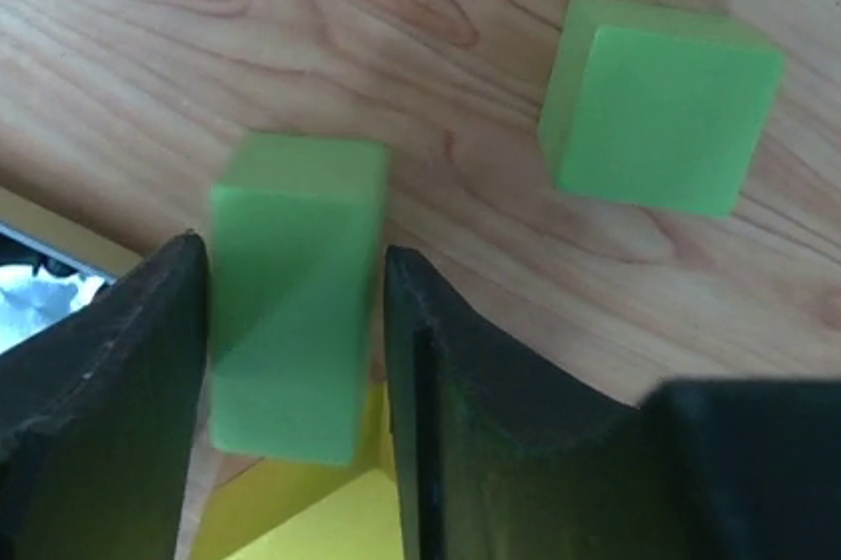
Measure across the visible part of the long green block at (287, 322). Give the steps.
True size ≈ 5.3 cm
Edges: (276, 458), (303, 137)
Size in pixels = √((303 − 276)² + (458 − 137)²) = 322 px
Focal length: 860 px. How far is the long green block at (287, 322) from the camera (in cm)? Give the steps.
Distance = focal length × true size / size in pixels = 860 × 5.3 / 322 = 14.2 cm
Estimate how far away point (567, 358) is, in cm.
15.9
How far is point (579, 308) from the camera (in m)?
0.15
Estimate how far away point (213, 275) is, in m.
0.13
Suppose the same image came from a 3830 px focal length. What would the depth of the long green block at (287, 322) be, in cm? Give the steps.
Distance = focal length × true size / size in pixels = 3830 × 5.3 / 322 = 63.0 cm
